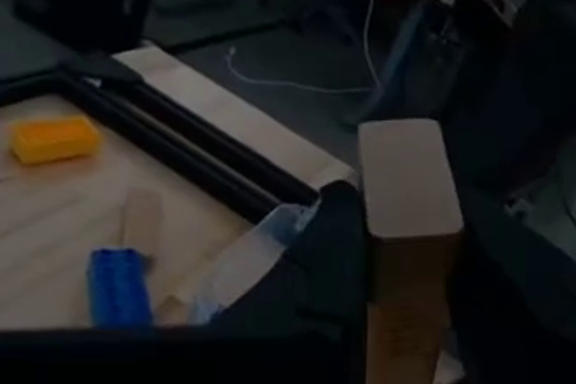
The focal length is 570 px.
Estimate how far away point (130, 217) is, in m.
0.46
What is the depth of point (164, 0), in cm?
297.9
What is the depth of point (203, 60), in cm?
258.1
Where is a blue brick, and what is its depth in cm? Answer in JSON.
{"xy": [116, 271], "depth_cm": 38.7}
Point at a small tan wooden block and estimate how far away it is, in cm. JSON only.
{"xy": [142, 215], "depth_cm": 46.3}
